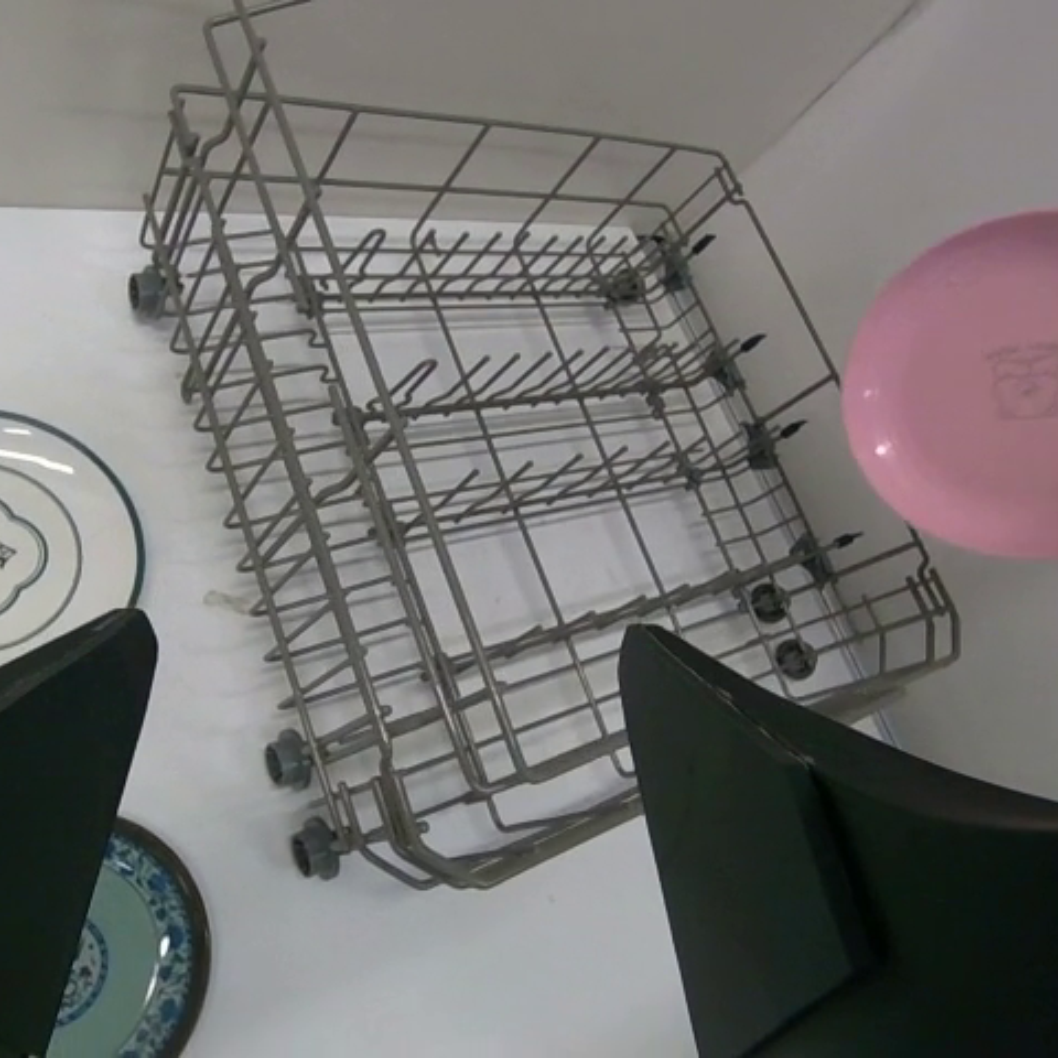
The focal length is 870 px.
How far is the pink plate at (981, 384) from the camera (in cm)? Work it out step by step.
Actual size ~ 19.0 cm
Opposite edges: (983, 225), (983, 549)
Apparent size = 549 - 225 = 324 px
Distance from the camera = focal length * actual size / apparent size = 870 * 19.0 / 324 = 51.0 cm
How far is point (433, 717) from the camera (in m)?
0.56
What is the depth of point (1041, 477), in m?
0.50
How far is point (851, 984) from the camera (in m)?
0.07
